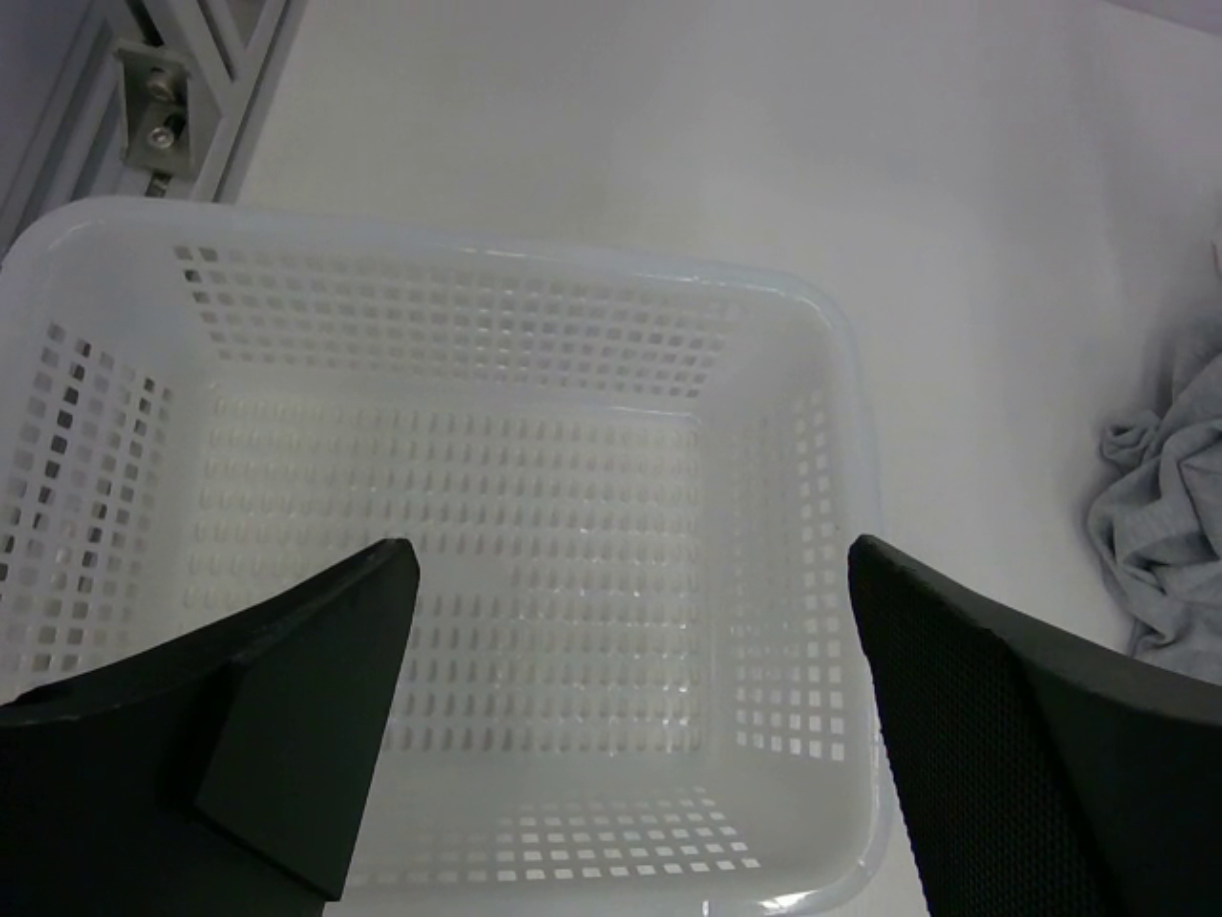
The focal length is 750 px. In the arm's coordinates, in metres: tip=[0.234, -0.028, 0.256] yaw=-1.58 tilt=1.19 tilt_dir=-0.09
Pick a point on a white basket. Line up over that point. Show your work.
White basket: pixel (613, 444)
Spot straight below the gripper: (530, 640)
Gap right in the image ~ 0.041 m
Gap up in the image ~ 0.106 m
Image right, in the arm's axes = (cos(yaw), sin(yaw)) = (cos(-1.58), sin(-1.58)) = (-0.009, -1.000)
Image up, in the arm's axes = (-sin(yaw), cos(yaw)) = (1.000, -0.009)
Move = gap right * image right + gap up * image up = 0.041 * (-0.009, -1.000) + 0.106 * (1.000, -0.009) = (0.106, -0.042) m
Target = tip + move = (0.234, -0.028) + (0.106, -0.042) = (0.340, -0.070) m
Distance to move = sqrt(0.106**2 + (-0.042)**2) = 0.114 m
Already lined up (within 0.02 m)? 0.114 >= 0.02, so no
